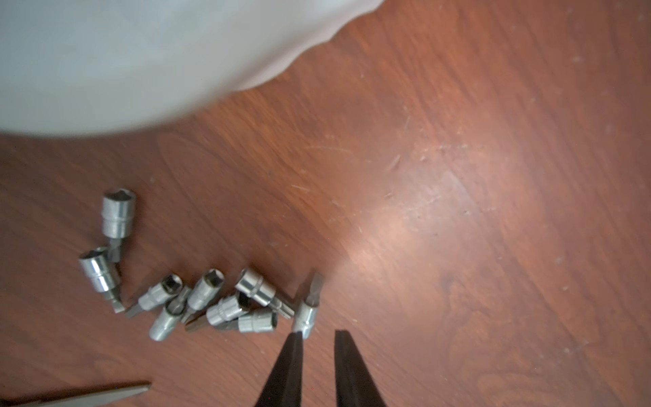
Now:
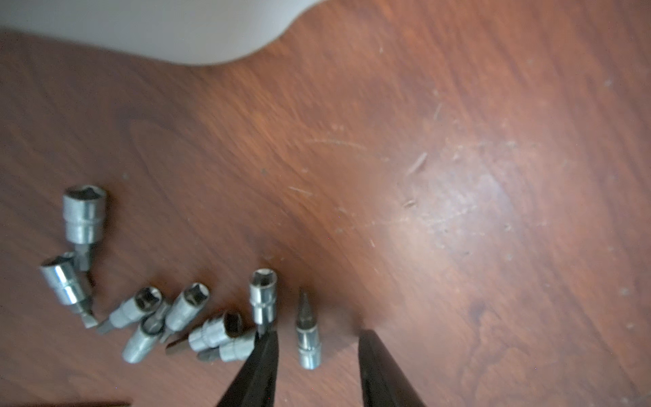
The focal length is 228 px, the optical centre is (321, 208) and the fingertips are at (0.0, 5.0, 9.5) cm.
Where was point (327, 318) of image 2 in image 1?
[324, 294]
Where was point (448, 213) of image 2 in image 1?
[419, 202]
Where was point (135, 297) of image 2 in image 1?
[160, 283]
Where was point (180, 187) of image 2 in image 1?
[199, 188]
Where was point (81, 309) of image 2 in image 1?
[112, 296]
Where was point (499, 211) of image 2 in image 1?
[459, 199]
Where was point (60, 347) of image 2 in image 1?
[87, 333]
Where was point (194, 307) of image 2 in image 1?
[213, 288]
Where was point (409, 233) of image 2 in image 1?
[389, 220]
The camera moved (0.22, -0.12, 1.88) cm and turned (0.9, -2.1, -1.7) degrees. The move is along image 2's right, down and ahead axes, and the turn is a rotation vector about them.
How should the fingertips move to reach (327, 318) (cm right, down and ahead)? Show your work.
Same point in image 1: (324, 294)
Lens distortion: small
Without the rotation = (324, 294) rotated by (-0.9, 2.1, 1.7) degrees = (330, 298)
Disparity in y = 298 - 318 = -20 px
Pixels from centre = 298 - 208 = 90 px
Depth = (focal length · move down - pixels from centre · move ahead) / disparity = (228 · (-0.12) - 90 · 1.88) / (-20) = (-27.36 - 169.2) / (-20) = -196.56 / (-20) = 9.8 cm
Right of the camera ≈ 0.3 cm
Down from the camera ≈ 4.4 cm
From the fingertips = (right, down, depth) - fingertips = (0.3, 4.4, 9.8) - (0.0, 5.0, 9.5) = (0.3, -0.6, 0.3) cm
Between the fingers? maybe
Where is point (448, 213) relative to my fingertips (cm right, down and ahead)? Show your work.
Same point in image 1: (419, 202)
Lens distortion: small
Without the rotation = (419, 202) rotated by (-0.9, 2.1, 1.7) degrees = (429, 209)
Disparity in x = 429 - 448 = -19 px
Pixels from centre = 429 - 321 = 108 px
Depth = (focal length · move right - pixels from centre · move ahead) / disparity = (228 · 0.22 - 108 · 1.88) / (-19) = (50.16 - 203.04) / (-19) = -152.88 / (-19) = 8.0 cm
Right of the camera = (x - centre x) · depth / focal length = (448 - 321) · 8.0 / 228 = 4.5 cm
Down from the camera = (y - centre y) · depth / focal length = (213 - 208) · 8.0 / 228 = 0.2 cm
From the fingertips = (right, down, depth) - fingertips = (4.5, 0.2, 8.0) - (0.0, 5.0, 9.5) = (4.5, -4.8, -1.5) cm
Between the fingers? no
